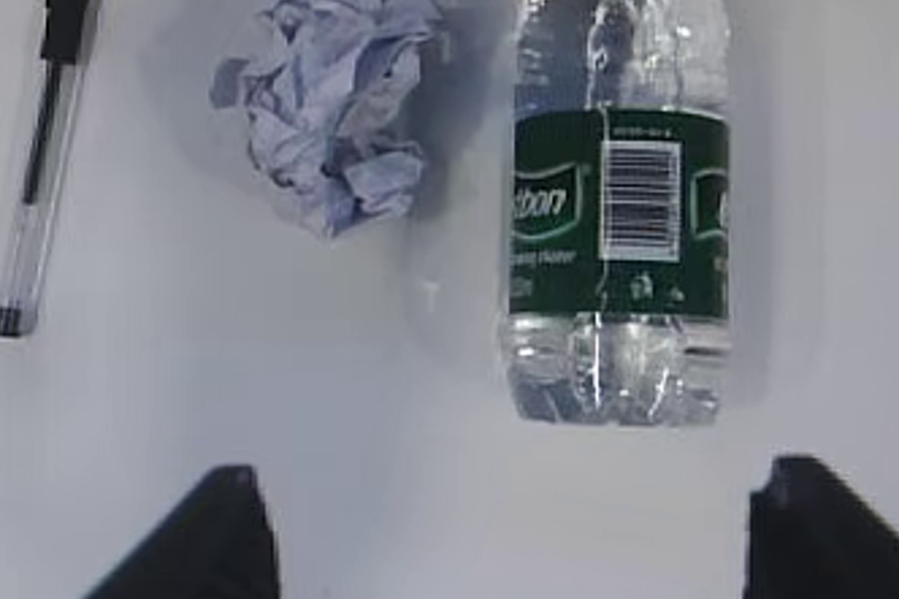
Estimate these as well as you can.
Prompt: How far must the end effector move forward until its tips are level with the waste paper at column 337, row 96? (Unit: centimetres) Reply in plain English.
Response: In the pointing direction, the distance still to close between the jaws and the waste paper at column 337, row 96 is 22.6 centimetres.

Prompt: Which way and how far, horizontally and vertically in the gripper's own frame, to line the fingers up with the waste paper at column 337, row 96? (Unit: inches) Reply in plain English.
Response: The in-plane displacement from the gripper axis to the waste paper at column 337, row 96 amounts to 1.5 inches to the left and 1.5 inches down.

